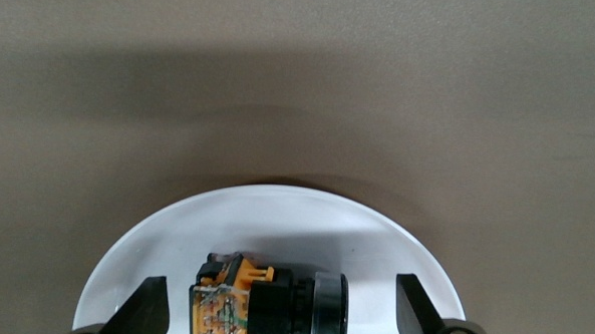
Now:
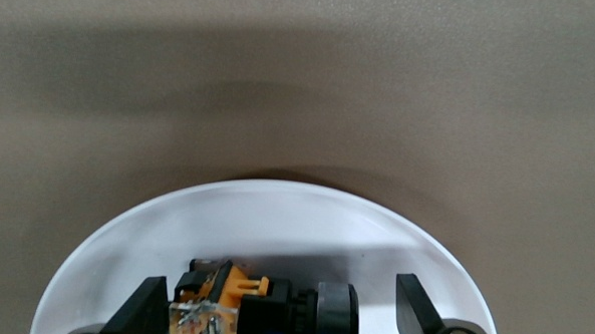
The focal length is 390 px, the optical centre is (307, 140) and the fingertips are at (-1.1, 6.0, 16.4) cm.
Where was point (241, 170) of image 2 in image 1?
[250, 177]
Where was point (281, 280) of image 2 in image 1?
[284, 270]
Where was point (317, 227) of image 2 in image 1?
[315, 225]
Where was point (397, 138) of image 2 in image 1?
[380, 151]
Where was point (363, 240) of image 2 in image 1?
[353, 236]
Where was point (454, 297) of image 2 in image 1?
[430, 287]
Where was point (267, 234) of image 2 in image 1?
[273, 231]
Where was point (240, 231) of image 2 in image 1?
[250, 229]
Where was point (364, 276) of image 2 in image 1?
[354, 267]
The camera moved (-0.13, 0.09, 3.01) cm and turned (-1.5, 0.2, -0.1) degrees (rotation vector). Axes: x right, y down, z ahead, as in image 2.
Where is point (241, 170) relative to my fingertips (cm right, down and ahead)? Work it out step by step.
Match in image 1: (250, 177)
Lens distortion: small
With the camera's turn undone = (250, 177) rotated by (1.5, -0.2, 0.1) degrees = (249, 167)
Parallax in x = 249 − 241 = 8 px, too small to triangulate
Estimated depth ≈ 14.8 cm
Right of the camera = (x − centre x) × depth / focal length = (241 − 307) × 14.8 / 390 = -2.5 cm
Down from the camera = (y − centre y) × depth / focal length = (170 − 140) × 14.8 / 390 = 1.1 cm
Offset = (right, down, depth) − fingertips = (-2.5, 1.1, 14.8) − (-1.1, 6.0, 16.4) = (-1.4, -4.9, -1.6) cm
Between the fingers? no
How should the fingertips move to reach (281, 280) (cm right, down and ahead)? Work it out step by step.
Match in image 1: (284, 270)
Lens distortion: small
With the camera's turn undone = (284, 270) rotated by (1.5, -0.2, 0.1) degrees = (283, 259)
Parallax in y = 259 − 280 = -21 px
Pixels from centre = 259 − 140 = 119 px
Depth = (focal length × move down − pixels from centre × move ahead) / parallax = (390 × 0.09 − 119 × 3.01) / (-21) = (35.1 − 358.19) / (-21) = -323.09 / (-21) = 15.4 cm
Right of the camera = (x − centre x) × depth / focal length = (281 − 307) × 15.4 / 390 = -1.0 cm
Down from the camera = (y − centre y) × depth / focal length = (280 − 140) × 15.4 / 390 = 5.5 cm
Offset = (right, down, depth) − fingertips = (-1.0, 5.5, 15.4) − (-1.1, 6.0, 16.4) = (0.1, -0.5, -1.0) cm
Between the fingers? yes
